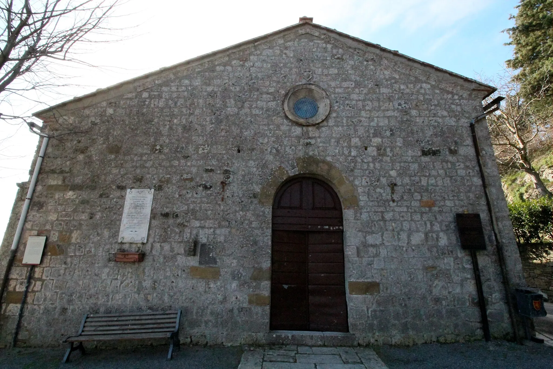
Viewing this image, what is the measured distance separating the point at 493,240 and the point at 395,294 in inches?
85.6

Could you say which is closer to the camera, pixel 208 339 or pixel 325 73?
pixel 208 339

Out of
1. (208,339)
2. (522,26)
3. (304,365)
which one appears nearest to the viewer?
(304,365)

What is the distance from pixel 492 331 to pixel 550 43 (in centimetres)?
1441

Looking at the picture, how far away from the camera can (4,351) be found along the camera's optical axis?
4.74 m

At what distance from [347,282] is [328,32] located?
217 inches

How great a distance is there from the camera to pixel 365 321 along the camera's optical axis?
4.94 meters

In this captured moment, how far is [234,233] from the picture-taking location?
5.33 m

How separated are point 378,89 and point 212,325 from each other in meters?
5.78

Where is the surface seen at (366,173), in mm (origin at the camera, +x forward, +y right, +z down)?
(5617, 1808, -216)

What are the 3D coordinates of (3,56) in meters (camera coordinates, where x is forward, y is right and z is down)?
(4.48, -4.36, -2.03)

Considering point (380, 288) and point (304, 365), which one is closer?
point (304, 365)

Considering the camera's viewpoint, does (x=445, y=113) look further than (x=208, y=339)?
Yes

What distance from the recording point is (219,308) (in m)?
5.00

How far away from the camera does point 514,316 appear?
193 inches

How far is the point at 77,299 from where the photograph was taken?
5090mm

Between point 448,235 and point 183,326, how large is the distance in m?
5.13

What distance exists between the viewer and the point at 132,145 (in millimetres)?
5910

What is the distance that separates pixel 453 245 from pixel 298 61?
496 centimetres

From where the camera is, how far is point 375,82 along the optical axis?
244 inches

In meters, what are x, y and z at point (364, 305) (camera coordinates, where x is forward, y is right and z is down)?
(5.00, 1.58, 2.16)

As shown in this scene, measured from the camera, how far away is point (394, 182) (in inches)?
218

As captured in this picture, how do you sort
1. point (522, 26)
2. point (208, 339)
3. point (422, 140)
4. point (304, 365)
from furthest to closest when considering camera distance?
point (522, 26) → point (422, 140) → point (208, 339) → point (304, 365)
